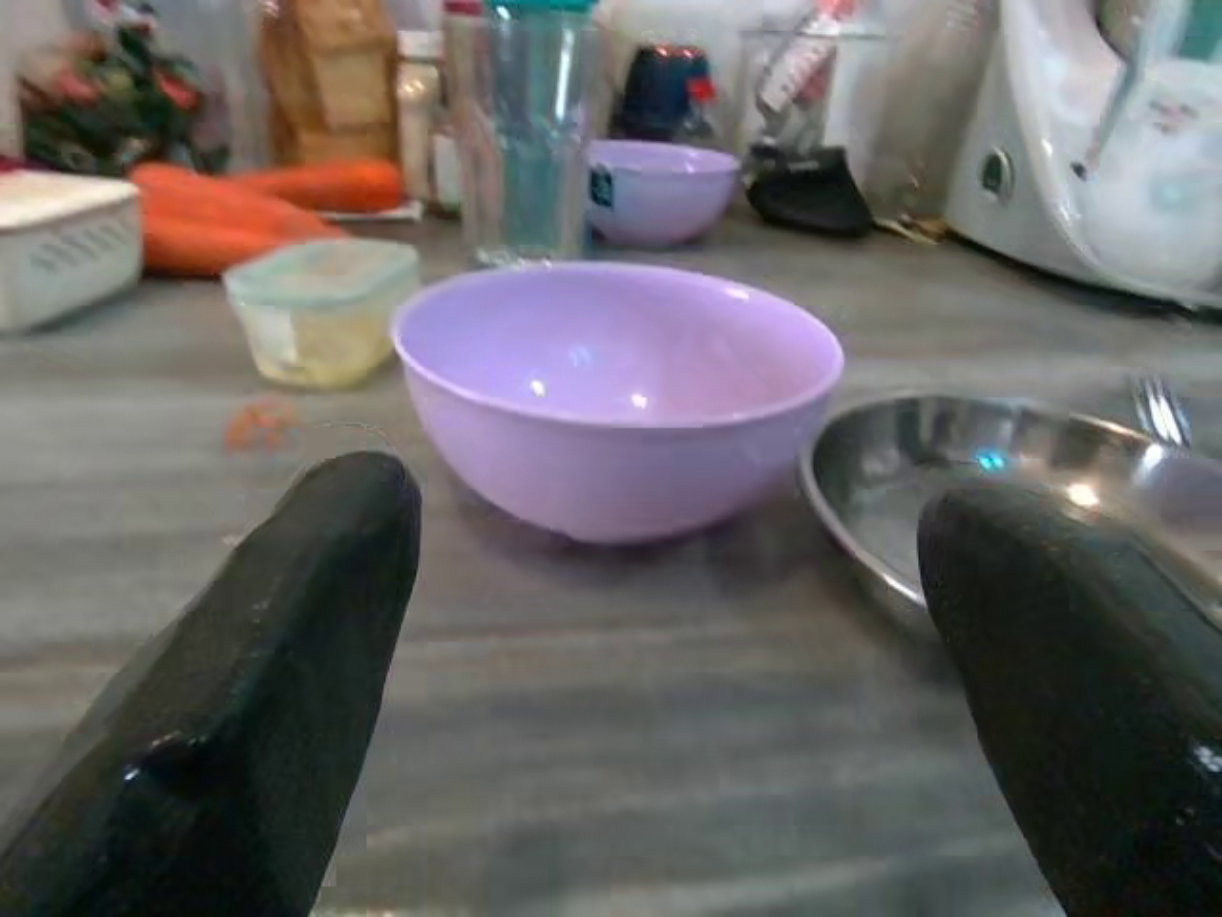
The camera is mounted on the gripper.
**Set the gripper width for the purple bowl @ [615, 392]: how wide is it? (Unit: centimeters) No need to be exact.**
12 cm

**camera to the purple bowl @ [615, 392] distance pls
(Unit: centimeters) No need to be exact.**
31 cm

